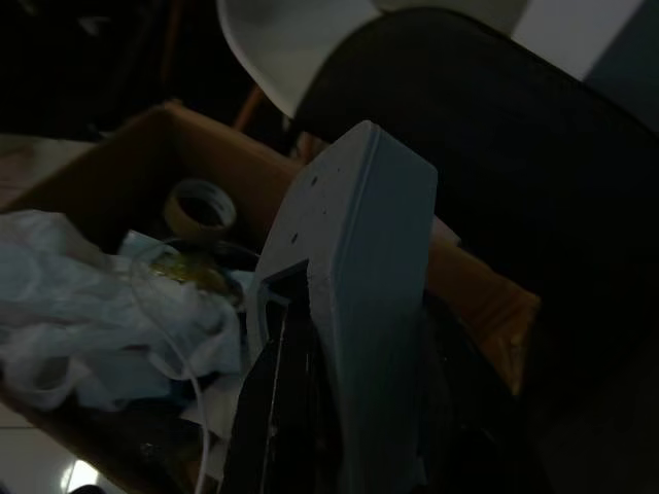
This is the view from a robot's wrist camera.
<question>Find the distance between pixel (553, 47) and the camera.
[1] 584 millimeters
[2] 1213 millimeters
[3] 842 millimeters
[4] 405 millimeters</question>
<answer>4</answer>
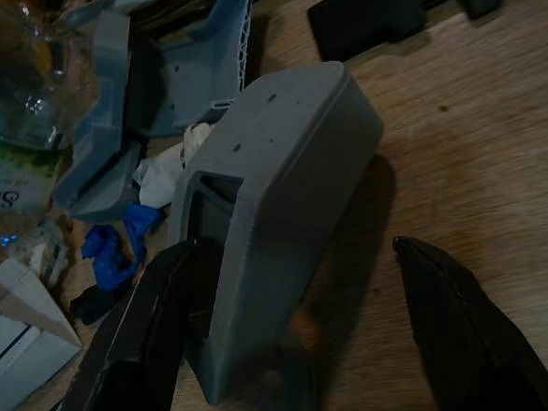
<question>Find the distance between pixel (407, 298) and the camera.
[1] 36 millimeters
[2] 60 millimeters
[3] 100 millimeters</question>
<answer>3</answer>
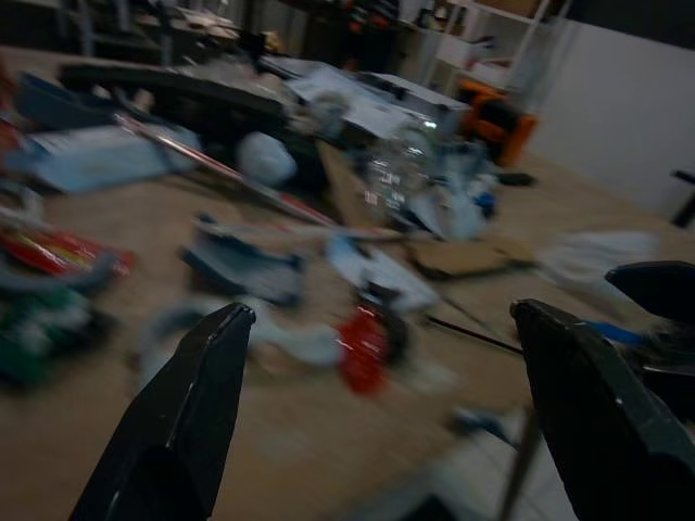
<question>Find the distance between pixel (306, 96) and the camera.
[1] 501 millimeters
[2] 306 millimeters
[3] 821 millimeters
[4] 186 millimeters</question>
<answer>1</answer>
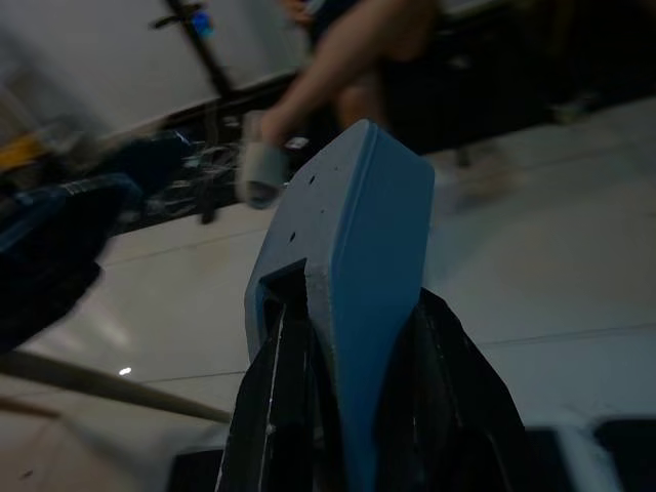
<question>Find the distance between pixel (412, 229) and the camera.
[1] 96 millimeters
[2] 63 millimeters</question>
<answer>1</answer>
